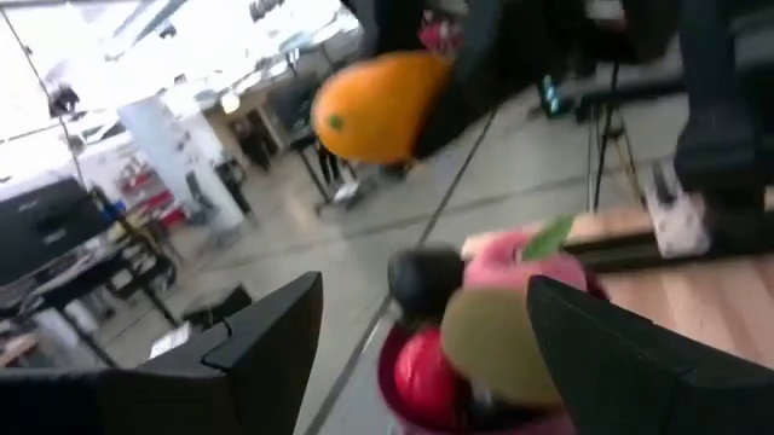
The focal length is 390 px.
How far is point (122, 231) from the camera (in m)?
2.772
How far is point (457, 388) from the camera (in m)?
0.225
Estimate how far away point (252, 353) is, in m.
0.066
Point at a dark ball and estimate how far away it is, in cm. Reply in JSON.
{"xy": [426, 270], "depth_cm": 26.6}
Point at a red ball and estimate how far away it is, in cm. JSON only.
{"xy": [426, 376], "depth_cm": 22.9}
